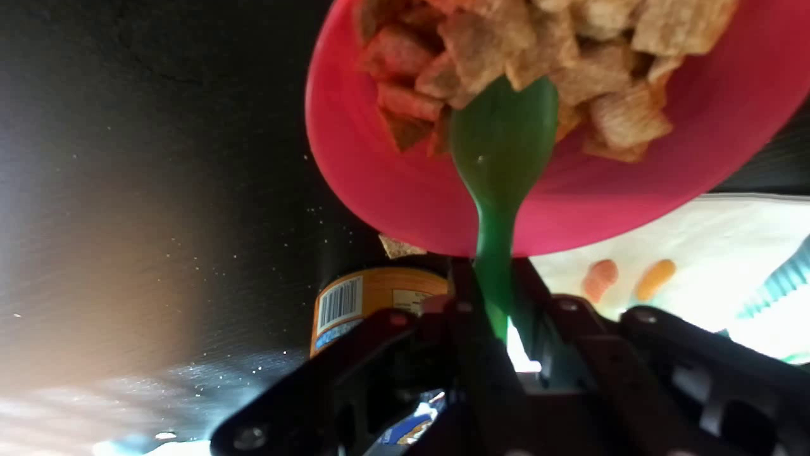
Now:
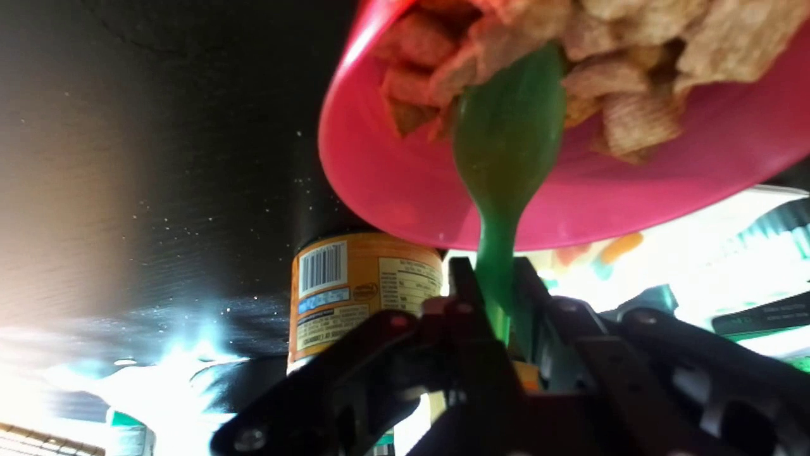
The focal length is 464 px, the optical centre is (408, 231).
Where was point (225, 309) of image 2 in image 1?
[257, 367]
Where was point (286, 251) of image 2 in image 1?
[308, 294]
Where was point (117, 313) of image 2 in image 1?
[156, 372]
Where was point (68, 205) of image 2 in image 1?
[111, 245]
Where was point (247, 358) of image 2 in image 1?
hidden
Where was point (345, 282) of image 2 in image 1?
[359, 313]
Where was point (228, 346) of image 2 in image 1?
hidden
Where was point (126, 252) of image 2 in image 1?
[161, 297]
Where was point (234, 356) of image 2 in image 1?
hidden
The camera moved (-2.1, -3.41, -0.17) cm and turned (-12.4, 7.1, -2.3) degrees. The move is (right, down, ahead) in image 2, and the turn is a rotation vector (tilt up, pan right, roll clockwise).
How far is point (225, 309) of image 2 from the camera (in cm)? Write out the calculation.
Match in image 1: (257, 367)
Lens distortion: small
Corrected for the turn = (257, 367) rotated by (12.4, -7.1, 2.3) degrees = (194, 260)
Shift in y = 260 - 309 = -49 px
Pixels from centre = 260 - 231 = 29 px
Depth = (focal length × move down - pixels from centre × move ahead) / shift = (464 × (-3.41) - 29 × (-0.17)) / (-49) = (-1582.24 - (-4.93)) / (-49) = -1577.31 / (-49) = 32.2 cm
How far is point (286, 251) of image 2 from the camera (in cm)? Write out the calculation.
Match in image 1: (308, 294)
Lens distortion: small
Corrected for the turn = (308, 294) rotated by (12.4, -7.1, 2.3) degrees = (246, 188)
Shift in y = 188 - 251 = -63 px
Pixels from centre = 188 - 231 = -43 px
Depth = (focal length × move down - pixels from centre × move ahead) / shift = (464 × (-3.41) - (-43) × (-0.17)) / (-63) = (-1582.24 - 7.31) / (-63) = -1589.55 / (-63) = 25.2 cm
